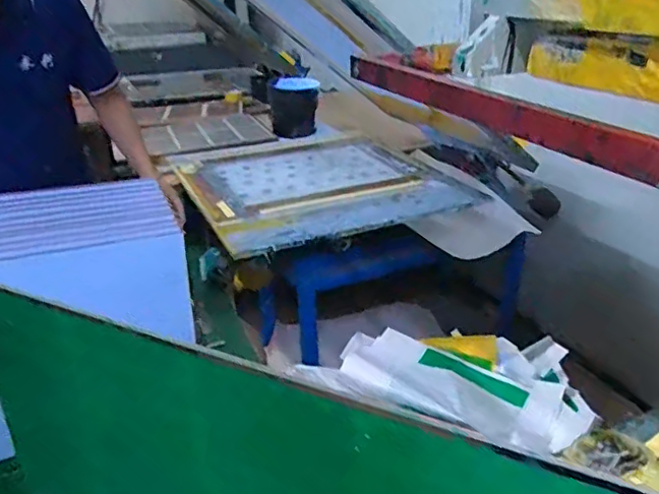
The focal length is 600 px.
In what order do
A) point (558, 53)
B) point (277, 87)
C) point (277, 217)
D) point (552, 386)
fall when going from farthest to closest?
1. point (277, 87)
2. point (277, 217)
3. point (552, 386)
4. point (558, 53)

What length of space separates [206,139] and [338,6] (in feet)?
4.00

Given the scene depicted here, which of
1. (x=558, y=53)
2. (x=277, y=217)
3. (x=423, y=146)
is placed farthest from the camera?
(x=423, y=146)

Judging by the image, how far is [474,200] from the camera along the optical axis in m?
1.56

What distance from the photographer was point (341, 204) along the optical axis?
5.080ft

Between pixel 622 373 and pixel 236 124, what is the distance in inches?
65.55

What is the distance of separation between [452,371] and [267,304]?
0.89 m

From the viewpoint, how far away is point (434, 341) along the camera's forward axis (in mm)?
1349

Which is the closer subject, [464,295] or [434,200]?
[434,200]

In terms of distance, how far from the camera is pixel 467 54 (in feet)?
1.30

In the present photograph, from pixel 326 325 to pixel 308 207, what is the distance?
2.074ft

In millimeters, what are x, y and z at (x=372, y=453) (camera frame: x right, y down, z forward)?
(82, 387, 1109)

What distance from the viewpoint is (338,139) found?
2.10 m

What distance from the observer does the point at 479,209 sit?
159.2cm

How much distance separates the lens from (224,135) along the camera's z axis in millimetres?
2299

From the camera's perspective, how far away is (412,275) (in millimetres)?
2082

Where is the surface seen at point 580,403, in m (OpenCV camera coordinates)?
(0.515, 0.321, 1.198)

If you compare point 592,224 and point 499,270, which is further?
point 499,270

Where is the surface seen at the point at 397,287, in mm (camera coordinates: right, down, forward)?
(238, 141, 2071)

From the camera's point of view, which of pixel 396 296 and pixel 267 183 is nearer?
pixel 267 183

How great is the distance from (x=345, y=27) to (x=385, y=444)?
87.3cm

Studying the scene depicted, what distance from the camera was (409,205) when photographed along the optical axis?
4.995ft

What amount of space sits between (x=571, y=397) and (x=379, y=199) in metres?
0.67
